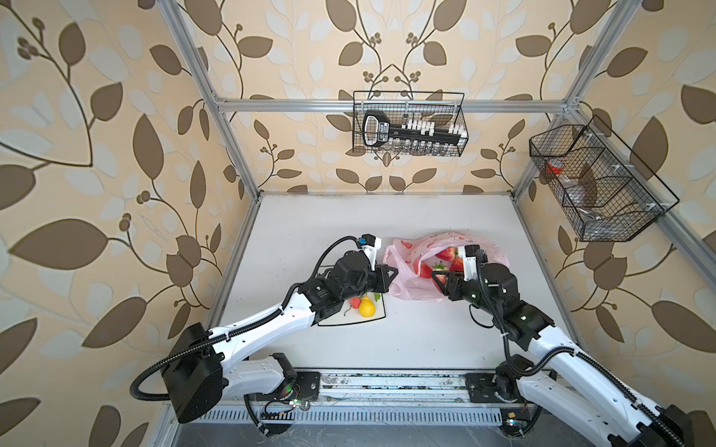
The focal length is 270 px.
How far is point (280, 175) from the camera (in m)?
1.20
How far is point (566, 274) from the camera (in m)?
0.97
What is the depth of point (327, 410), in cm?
72.3
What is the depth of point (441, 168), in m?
1.16
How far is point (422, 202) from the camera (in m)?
1.23
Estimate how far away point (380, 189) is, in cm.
125.3
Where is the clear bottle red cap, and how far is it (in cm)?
(584, 199), 81.3 cm
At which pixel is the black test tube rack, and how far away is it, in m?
(412, 136), 0.866 m
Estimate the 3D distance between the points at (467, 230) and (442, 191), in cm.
24.0
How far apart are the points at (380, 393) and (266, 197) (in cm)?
90.2
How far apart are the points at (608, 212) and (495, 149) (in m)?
0.46
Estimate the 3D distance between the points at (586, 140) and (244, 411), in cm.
123.2
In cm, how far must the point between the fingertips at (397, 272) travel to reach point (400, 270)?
1.3
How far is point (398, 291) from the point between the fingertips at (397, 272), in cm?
5.1
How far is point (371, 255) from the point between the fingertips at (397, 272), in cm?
11.0
